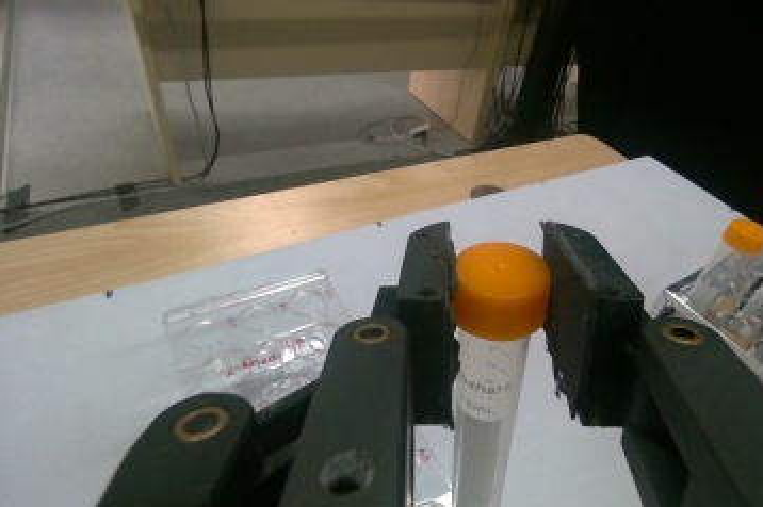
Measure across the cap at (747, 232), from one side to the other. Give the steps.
Real span ~ 1.9 cm
Opposite edges: (736, 250), (755, 222)
Span in pixels = sqrt((755 - 736)**2 + (250 - 222)**2) = 34 px
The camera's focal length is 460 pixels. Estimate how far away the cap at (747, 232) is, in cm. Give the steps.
Depth = focal length * real span / span in pixels = 460 * 1.9 / 34 = 25.7 cm
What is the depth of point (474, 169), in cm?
54.8
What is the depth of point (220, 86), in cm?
203.7
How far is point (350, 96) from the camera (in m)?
2.180
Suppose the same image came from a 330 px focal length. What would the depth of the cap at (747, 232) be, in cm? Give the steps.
Depth = focal length * real span / span in pixels = 330 * 1.9 / 34 = 18.4 cm
